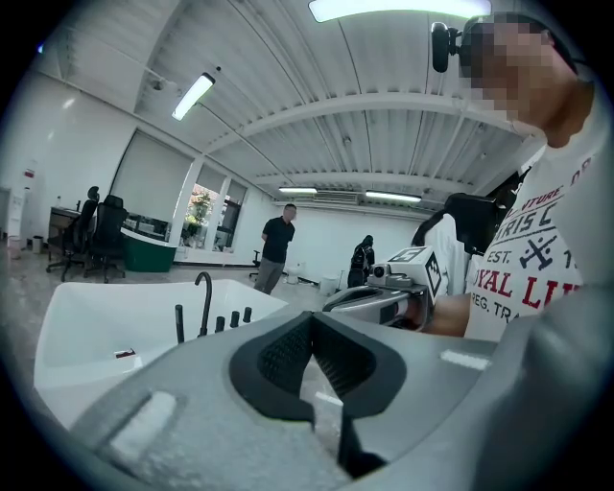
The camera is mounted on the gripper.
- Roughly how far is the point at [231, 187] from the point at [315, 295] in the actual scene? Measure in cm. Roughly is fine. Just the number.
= 384
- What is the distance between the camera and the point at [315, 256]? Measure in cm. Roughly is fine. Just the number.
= 455
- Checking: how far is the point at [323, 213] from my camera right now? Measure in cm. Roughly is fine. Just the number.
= 459
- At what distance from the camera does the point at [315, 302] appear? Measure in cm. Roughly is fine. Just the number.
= 300
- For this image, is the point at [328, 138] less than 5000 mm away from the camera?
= yes
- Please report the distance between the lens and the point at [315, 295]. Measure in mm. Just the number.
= 3451
